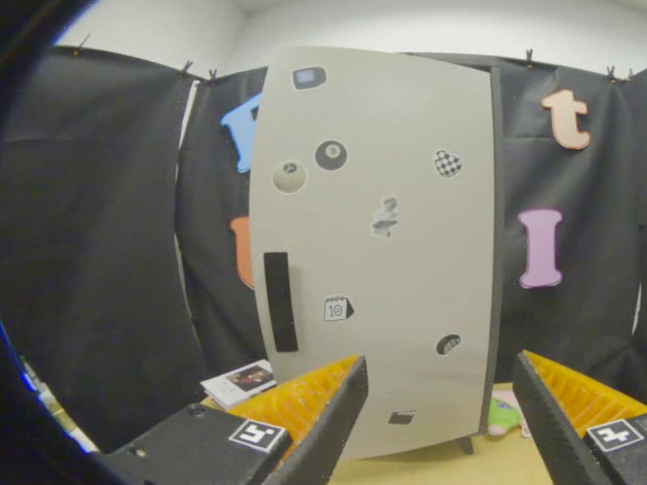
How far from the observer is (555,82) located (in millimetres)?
788

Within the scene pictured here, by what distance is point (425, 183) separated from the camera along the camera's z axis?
1.225 ft

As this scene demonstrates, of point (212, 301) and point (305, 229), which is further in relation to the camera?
point (212, 301)

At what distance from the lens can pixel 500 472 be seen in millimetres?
412

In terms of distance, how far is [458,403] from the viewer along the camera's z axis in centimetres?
41.7

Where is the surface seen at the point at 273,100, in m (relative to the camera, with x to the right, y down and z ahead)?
(-0.076, -0.194, 0.347)

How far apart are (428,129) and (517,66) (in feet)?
3.127

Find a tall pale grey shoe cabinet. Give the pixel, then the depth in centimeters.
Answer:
[377,244], 37.8 centimeters

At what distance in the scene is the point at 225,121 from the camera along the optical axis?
1205mm

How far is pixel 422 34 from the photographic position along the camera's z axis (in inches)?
38.09

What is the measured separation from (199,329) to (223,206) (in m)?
0.556

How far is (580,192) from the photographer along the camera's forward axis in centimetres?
78.3

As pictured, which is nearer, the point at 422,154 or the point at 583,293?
the point at 422,154

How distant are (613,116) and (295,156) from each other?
123.7 cm

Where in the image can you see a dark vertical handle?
(279, 302)

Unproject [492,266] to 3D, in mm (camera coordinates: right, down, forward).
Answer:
(236, 40, 391)

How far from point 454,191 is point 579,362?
1060 millimetres

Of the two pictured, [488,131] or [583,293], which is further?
[583,293]

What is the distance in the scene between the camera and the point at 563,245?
0.823 meters
